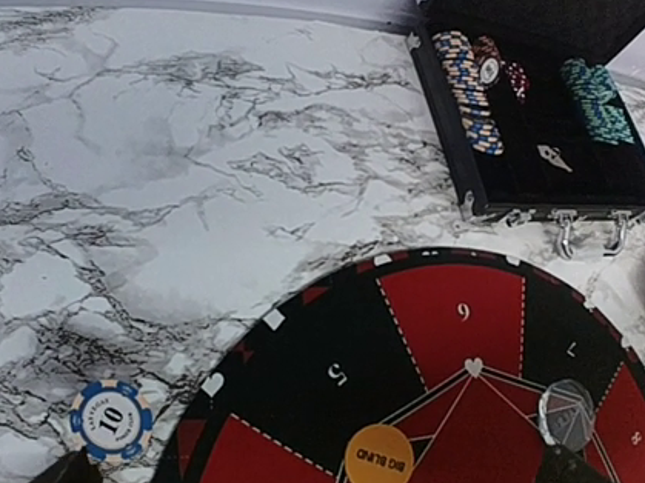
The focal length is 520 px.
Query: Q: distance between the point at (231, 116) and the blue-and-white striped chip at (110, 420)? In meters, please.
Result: 0.245 m
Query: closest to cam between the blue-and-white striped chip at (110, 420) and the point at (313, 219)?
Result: the blue-and-white striped chip at (110, 420)
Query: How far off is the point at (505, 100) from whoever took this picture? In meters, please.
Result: 0.486 m
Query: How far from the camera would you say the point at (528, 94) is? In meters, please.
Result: 0.510 m
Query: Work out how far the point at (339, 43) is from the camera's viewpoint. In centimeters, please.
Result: 46.0 cm
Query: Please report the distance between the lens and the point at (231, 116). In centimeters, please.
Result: 38.5 cm
